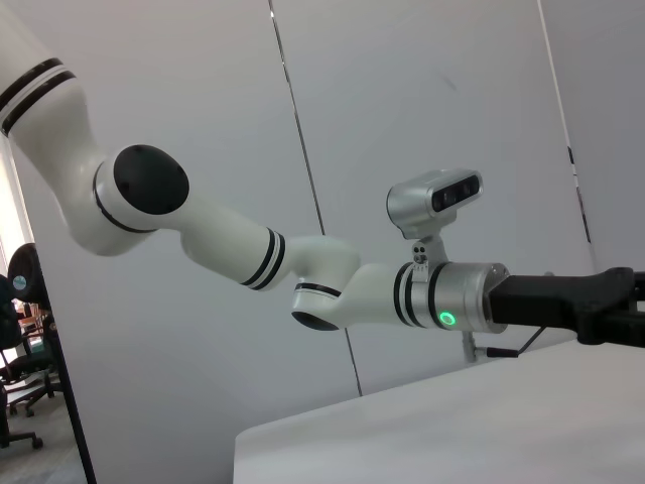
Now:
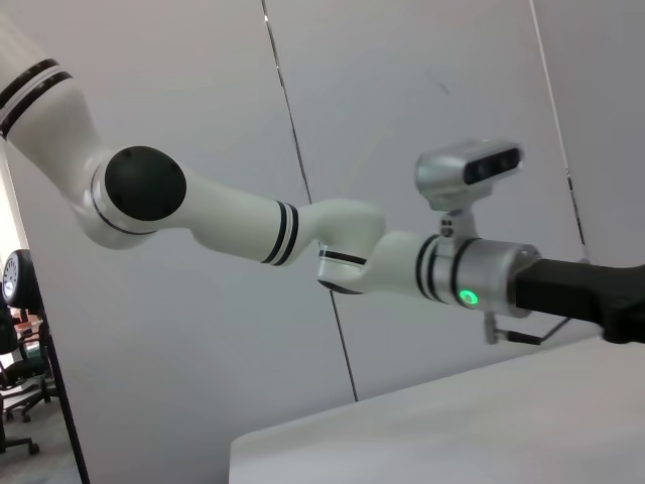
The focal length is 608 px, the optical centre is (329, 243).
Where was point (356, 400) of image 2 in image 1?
[359, 395]
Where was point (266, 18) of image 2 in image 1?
[272, 14]
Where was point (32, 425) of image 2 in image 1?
[36, 419]
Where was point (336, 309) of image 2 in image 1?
hidden
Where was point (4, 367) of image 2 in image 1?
[8, 362]
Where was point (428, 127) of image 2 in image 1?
[434, 124]
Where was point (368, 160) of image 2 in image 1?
[373, 157]
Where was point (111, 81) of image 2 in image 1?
[116, 76]
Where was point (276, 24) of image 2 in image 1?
[282, 20]
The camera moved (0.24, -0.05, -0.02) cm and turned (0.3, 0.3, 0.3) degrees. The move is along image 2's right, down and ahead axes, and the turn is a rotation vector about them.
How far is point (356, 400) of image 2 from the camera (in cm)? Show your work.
In image 1: (359, 395)
Lens distortion: small
Corrected for the turn = (359, 395) rotated by (-0.3, -0.3, -0.3) degrees = (357, 398)
Disparity in y = 398 − 400 = -2 px, too small to triangulate
Depth by eye ≈ 90.9 cm
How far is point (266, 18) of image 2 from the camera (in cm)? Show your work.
In image 1: (272, 14)
Lens distortion: small
Corrected for the turn = (272, 14) rotated by (-0.3, -0.3, -0.3) degrees = (268, 18)
Disparity in x = 268 − 266 = 2 px, too small to triangulate
Depth by eye ≈ 86.3 cm
